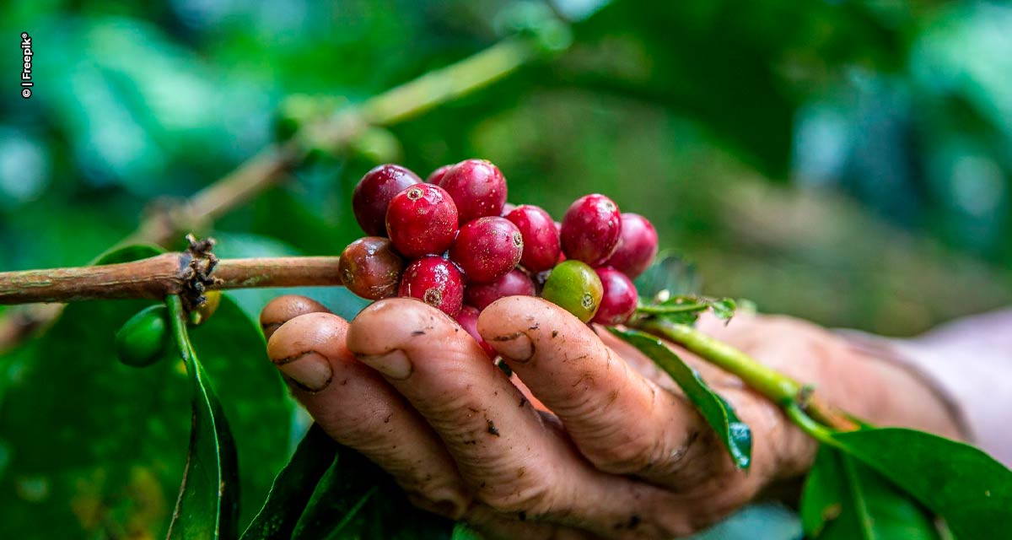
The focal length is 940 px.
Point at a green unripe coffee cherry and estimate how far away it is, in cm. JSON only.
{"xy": [142, 337], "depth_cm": 18.5}
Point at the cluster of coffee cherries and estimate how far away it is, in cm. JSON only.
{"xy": [491, 244], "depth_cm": 17.8}
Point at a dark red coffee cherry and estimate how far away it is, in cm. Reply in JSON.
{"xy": [421, 221], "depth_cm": 17.6}
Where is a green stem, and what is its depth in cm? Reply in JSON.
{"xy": [750, 373], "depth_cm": 22.7}
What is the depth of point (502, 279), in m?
0.188
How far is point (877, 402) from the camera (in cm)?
31.4
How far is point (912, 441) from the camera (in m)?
0.211
